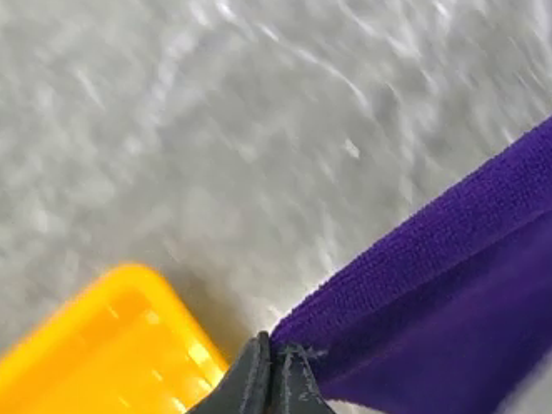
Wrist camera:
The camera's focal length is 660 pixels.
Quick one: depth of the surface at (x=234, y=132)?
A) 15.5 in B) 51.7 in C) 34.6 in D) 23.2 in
A) 15.5 in
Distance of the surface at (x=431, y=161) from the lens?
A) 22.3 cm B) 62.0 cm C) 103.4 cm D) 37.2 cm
D) 37.2 cm
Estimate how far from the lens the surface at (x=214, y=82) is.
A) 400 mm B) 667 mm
A) 400 mm
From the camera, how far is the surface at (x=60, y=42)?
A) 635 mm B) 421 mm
B) 421 mm
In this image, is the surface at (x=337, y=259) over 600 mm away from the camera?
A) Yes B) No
B) No
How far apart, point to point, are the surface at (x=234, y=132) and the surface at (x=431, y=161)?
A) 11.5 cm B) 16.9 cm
A) 11.5 cm
